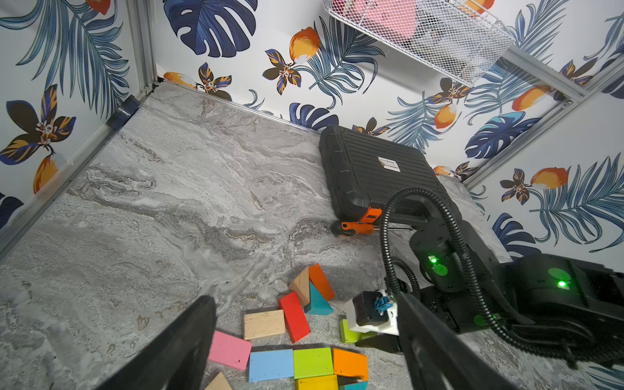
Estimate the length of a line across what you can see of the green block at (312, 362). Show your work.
True span ≈ 5.7 cm
Endpoints: (294, 364), (332, 361)
Span in the image = √((332 - 294)² + (364 - 361)²) = 38 px
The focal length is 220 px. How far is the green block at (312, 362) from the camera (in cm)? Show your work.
Distance from the camera = focal length × true span / span in the image = 220 × 5.7 / 38 = 33.0 cm
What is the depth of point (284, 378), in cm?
30.1
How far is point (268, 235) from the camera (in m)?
0.423
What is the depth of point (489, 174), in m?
0.883
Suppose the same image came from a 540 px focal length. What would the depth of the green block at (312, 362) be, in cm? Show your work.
Distance from the camera = focal length × true span / span in the image = 540 × 5.7 / 38 = 81.0 cm
